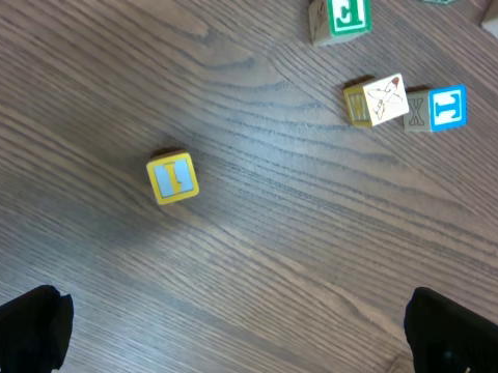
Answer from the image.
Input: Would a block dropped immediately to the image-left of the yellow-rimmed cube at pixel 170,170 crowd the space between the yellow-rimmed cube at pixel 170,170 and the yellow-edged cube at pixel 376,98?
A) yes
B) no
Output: B
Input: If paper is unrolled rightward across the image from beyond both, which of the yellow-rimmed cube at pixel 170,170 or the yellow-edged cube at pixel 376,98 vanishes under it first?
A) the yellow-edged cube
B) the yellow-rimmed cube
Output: B
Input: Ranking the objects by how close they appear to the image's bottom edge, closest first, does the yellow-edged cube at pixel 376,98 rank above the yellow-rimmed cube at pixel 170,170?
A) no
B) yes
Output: A
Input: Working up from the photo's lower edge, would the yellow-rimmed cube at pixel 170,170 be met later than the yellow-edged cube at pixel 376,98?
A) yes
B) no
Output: B
